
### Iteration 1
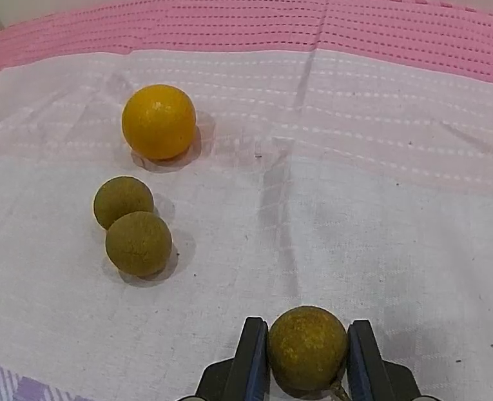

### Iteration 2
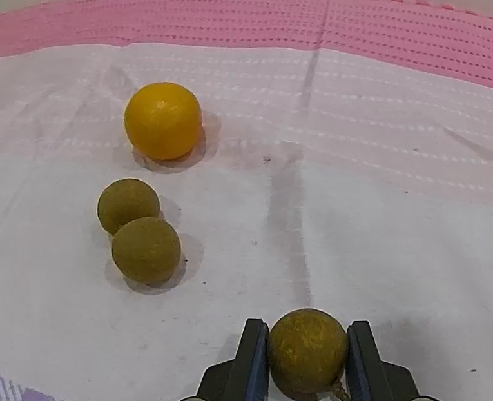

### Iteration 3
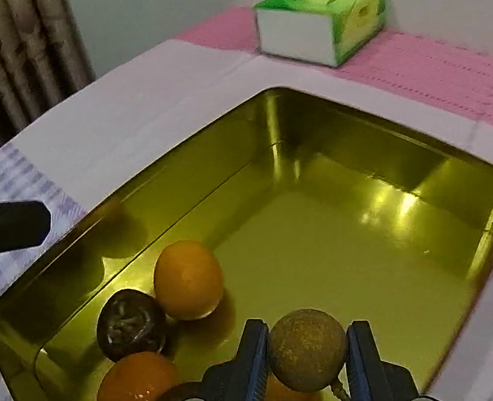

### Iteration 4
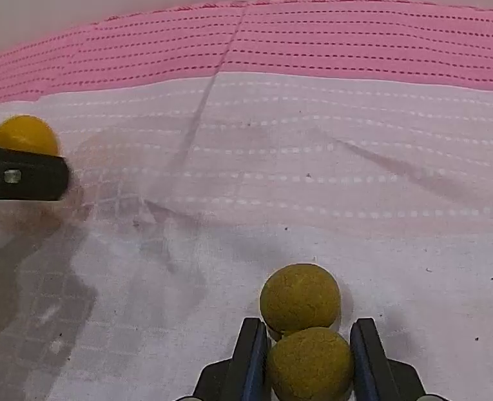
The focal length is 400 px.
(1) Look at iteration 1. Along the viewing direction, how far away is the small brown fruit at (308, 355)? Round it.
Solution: 4 inches.
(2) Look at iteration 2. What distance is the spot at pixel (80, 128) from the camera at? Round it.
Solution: 8 inches.
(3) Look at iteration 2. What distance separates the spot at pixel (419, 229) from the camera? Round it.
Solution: 6 inches.
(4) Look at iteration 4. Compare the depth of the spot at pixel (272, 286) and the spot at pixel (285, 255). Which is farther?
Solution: The spot at pixel (285, 255).
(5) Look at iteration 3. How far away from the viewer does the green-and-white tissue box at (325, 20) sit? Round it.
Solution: 14 inches.
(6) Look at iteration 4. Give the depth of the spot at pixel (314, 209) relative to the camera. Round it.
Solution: 6 inches.
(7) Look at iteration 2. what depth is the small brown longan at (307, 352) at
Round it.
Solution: 4 inches.
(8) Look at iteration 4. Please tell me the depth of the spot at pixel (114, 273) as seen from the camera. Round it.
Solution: 6 inches.
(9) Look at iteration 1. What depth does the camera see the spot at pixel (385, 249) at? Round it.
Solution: 6 inches.
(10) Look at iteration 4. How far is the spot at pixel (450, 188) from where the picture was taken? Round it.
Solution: 6 inches.
